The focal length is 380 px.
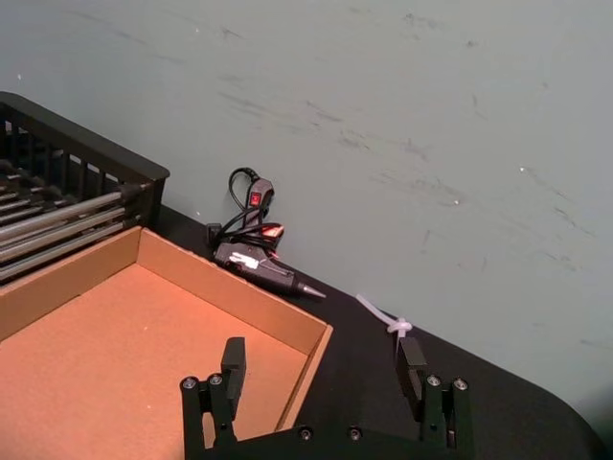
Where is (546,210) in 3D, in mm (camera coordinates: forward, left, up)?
(345, -219, 23)

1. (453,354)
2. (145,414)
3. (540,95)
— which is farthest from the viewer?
(453,354)

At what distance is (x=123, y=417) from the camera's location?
0.234 m

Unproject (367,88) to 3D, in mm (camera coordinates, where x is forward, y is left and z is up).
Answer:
(357, -55, 140)

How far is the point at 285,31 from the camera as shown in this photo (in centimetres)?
36.3

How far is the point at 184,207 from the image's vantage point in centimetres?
47.3

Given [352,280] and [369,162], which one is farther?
[352,280]

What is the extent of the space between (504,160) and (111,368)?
36.3 centimetres

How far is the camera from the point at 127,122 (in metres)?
0.457

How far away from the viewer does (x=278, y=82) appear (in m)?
0.382

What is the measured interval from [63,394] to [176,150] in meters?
0.293

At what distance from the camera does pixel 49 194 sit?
0.387 m

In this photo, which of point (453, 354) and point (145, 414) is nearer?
point (145, 414)

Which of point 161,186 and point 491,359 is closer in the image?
point 161,186

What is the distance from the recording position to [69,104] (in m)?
0.477

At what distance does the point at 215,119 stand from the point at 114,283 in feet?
0.668

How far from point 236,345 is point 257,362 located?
0.474 feet

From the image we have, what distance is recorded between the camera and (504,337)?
402mm

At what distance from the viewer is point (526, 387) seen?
40.1cm

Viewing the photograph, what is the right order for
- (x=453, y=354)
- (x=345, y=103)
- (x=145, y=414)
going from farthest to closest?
1. (x=453, y=354)
2. (x=345, y=103)
3. (x=145, y=414)

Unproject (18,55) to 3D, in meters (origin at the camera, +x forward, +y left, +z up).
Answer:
(0.475, 0.368, 0.229)

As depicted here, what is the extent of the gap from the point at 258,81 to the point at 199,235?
18.6 centimetres

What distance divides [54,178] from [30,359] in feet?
0.736
